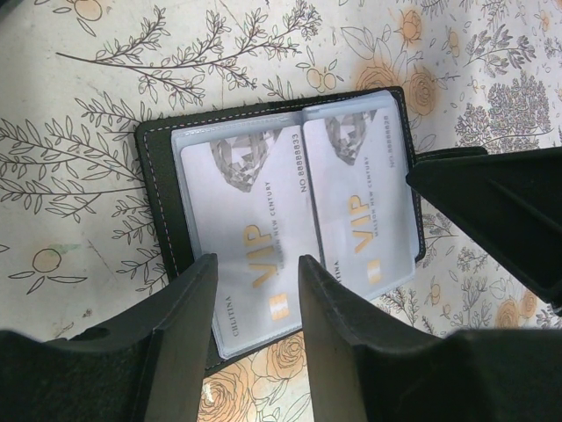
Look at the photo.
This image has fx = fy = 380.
Which side edge of the image is the card holder at (154, 131) close to, right or left? Left.
To slide the card holder at (154, 131) away from the centre of the photo, which side of it should I push, left or right? Right.
